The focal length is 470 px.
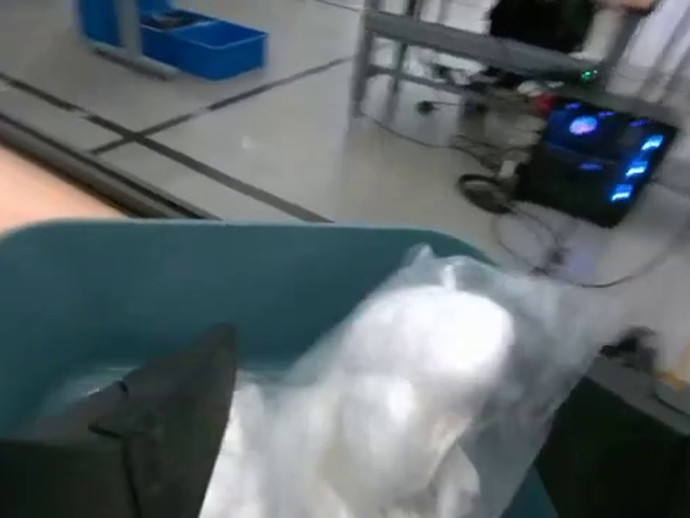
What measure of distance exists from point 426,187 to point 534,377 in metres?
2.10

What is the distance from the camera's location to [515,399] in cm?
9.2

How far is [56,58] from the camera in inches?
110.18

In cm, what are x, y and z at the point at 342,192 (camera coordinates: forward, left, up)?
(201.7, 1.2, 28.9)

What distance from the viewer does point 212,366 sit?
0.09 metres

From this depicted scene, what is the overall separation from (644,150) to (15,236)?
7.261ft

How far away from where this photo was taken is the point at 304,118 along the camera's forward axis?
8.454 ft

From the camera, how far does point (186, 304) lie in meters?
0.20

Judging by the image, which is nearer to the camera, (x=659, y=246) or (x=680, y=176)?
(x=659, y=246)

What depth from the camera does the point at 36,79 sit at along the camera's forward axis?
2511 millimetres

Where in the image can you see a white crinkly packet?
[411, 377]

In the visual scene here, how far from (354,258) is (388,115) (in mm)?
2694

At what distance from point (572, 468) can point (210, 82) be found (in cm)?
306.8

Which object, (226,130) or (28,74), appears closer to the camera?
(226,130)

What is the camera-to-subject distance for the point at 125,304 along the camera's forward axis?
19.3 centimetres

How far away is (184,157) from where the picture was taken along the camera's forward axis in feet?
6.76

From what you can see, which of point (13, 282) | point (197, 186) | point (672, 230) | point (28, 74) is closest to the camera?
point (13, 282)

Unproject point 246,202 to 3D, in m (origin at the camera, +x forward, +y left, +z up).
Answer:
(1.858, 0.398, 0.229)
